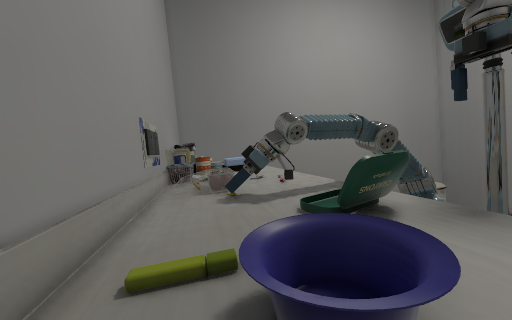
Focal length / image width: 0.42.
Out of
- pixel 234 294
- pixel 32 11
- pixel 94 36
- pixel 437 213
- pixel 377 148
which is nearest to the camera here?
pixel 234 294

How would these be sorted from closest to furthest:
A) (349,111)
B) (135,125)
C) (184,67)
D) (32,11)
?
(32,11) < (135,125) < (184,67) < (349,111)

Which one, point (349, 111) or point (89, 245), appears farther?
point (349, 111)

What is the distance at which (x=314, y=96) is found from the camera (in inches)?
81.88

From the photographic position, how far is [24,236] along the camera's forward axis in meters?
0.219

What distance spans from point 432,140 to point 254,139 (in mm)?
1971

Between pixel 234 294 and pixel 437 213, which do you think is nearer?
pixel 234 294

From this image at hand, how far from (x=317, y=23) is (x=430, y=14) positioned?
1331mm

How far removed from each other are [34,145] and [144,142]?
475mm

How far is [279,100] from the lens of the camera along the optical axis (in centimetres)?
200.3

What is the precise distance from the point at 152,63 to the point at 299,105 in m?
1.362

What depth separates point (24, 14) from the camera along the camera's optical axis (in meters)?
0.250

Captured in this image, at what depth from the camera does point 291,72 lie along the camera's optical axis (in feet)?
6.629

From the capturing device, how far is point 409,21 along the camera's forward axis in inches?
90.41

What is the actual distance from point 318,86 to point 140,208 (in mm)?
1935

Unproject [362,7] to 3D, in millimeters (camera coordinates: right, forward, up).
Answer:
(1032, 2166, 1478)

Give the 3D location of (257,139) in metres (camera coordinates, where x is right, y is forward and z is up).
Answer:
(0.013, 1.968, 0.180)

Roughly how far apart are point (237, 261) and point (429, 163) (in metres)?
2.883

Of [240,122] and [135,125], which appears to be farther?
[240,122]

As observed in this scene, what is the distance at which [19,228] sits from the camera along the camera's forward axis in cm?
21.4

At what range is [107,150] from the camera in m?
0.430

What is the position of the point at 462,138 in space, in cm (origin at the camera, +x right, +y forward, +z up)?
(206.1, 223.1, 21.5)

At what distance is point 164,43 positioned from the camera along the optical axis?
4.942 ft
